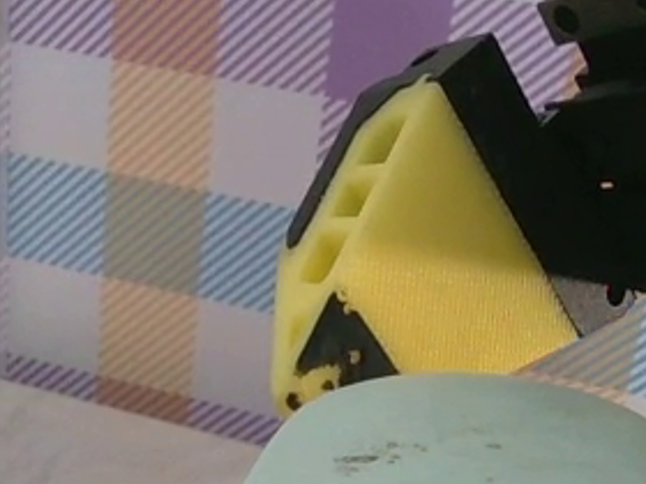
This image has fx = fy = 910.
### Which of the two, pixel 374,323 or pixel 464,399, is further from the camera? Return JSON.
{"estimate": "pixel 374,323"}

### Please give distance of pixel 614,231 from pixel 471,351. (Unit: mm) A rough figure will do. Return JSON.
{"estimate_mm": 43}

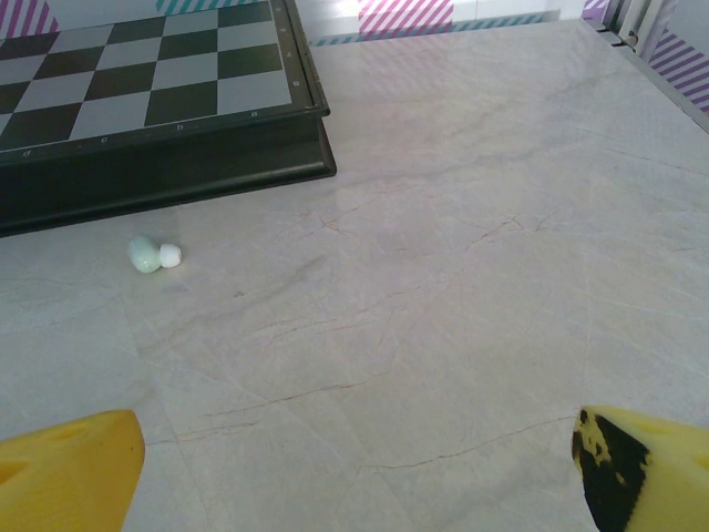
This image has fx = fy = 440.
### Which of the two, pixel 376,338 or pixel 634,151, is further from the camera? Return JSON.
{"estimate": "pixel 634,151"}

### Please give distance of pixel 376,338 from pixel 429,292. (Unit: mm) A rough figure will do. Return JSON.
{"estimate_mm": 35}

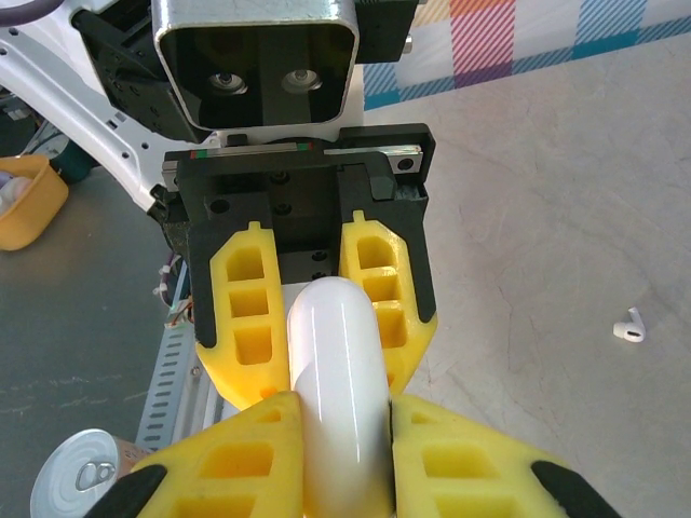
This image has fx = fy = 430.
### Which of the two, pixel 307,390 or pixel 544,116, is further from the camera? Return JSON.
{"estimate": "pixel 544,116"}

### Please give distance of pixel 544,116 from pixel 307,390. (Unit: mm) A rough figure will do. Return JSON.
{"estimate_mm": 554}

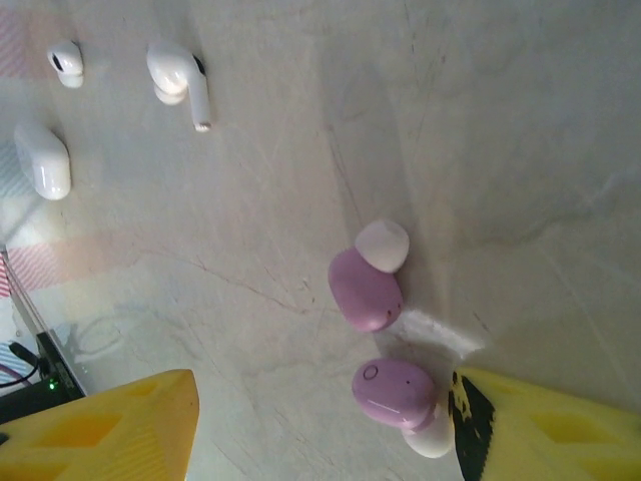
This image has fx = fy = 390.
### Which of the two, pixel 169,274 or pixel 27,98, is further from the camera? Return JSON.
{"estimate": "pixel 27,98"}

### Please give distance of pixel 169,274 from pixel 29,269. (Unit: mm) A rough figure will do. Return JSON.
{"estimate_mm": 394}

